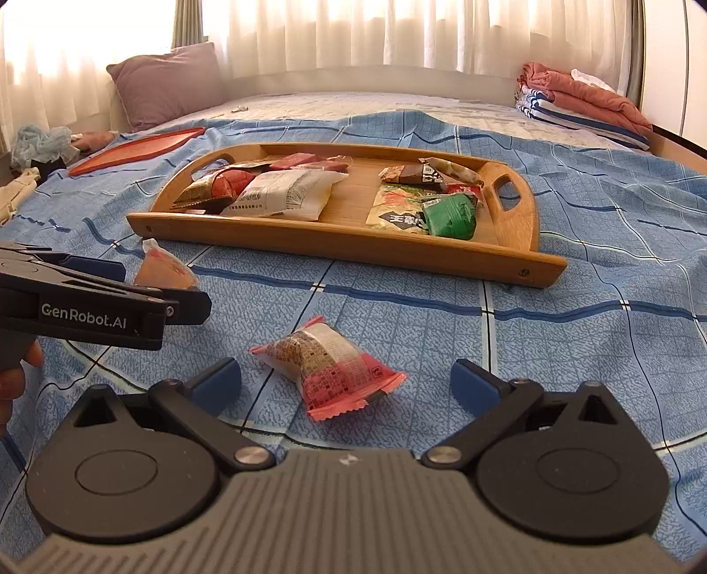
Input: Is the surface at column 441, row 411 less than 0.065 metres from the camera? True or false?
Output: false
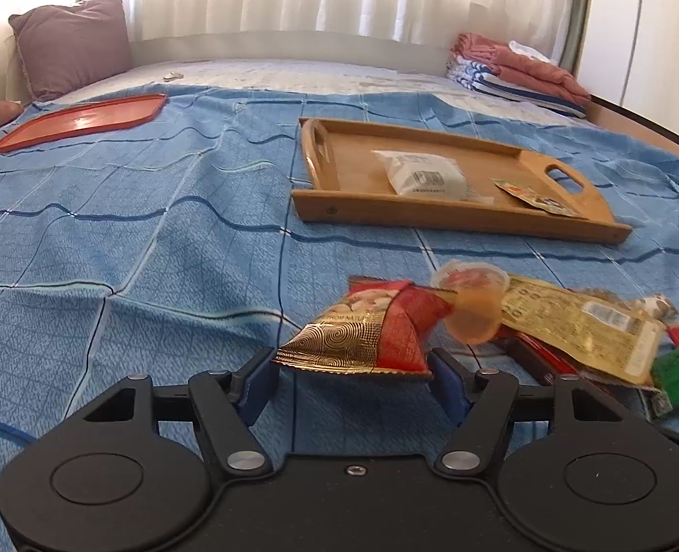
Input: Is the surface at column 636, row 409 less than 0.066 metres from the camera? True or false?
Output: false
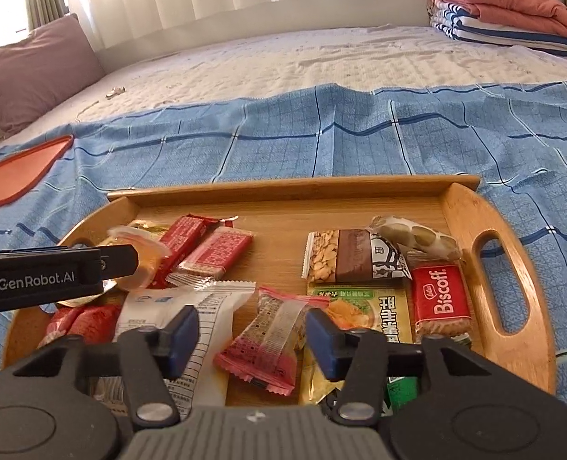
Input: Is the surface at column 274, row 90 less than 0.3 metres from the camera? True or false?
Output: false
